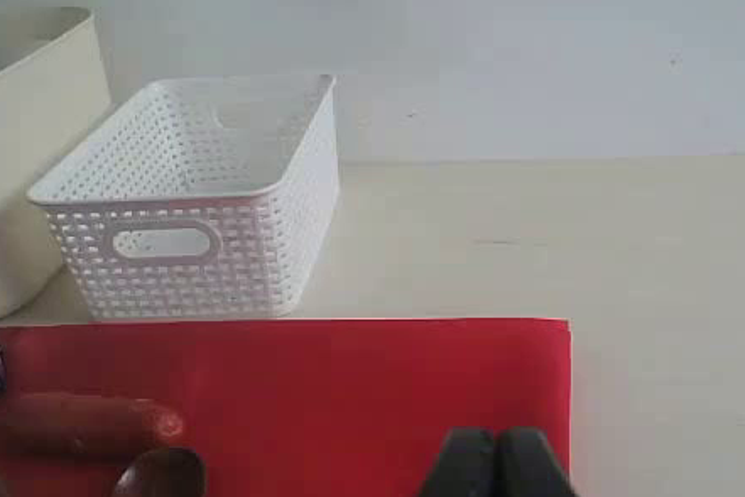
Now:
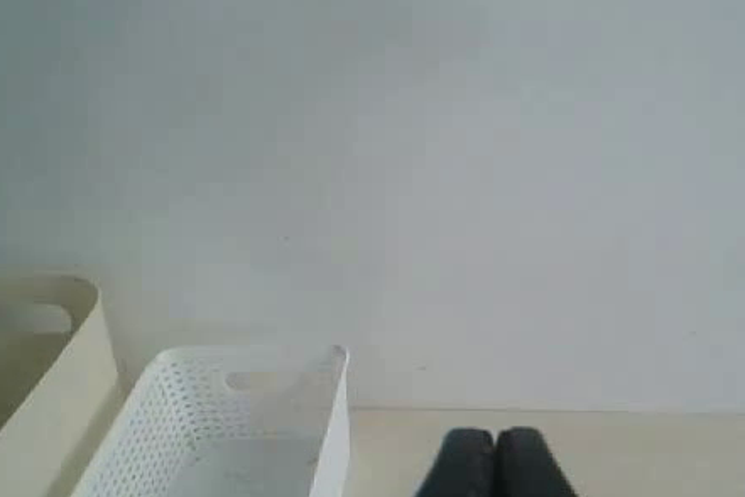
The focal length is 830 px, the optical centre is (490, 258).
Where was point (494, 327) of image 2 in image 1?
[480, 68]
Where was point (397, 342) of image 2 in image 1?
[386, 88]
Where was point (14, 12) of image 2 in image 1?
out of view
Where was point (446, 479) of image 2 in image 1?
on the gripper
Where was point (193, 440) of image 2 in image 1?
[187, 181]
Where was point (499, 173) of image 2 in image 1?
out of view
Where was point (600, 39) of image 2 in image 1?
out of view
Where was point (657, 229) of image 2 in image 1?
out of view
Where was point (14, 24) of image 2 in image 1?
out of view
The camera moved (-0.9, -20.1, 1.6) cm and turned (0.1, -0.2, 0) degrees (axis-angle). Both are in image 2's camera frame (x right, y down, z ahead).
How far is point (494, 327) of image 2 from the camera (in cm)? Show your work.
Match in image 1: (480, 68)
Lens distortion: small
Corrected for the turn = (480, 68) rotated by (-0.1, 0.2, 0) degrees = (483, 70)
Disparity in y = 70 − 327 = -257 px
Pixels from centre = 70 − 258 = -188 px
Depth = (focal length × move down − pixels from centre × move ahead) / disparity = (830 × (-20.1) − (-188) × 1.6) / (-257) = (-16683 − (-300.8)) / (-257) = -16382.2 / (-257) = 63.7 cm
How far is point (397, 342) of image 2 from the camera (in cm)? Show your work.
Match in image 1: (386, 88)
Lens distortion: small
Corrected for the turn = (386, 88) rotated by (-0.1, 0.2, 0) degrees = (389, 90)
Disparity in y = 90 − 342 = -252 px
Pixels from centre = 90 − 258 = -168 px
Depth = (focal length × move down − pixels from centre × move ahead) / disparity = (830 × (-20.1) − (-168) × 1.6) / (-252) = (-16683 − (-268.8)) / (-252) = -16414.2 / (-252) = 65.1 cm
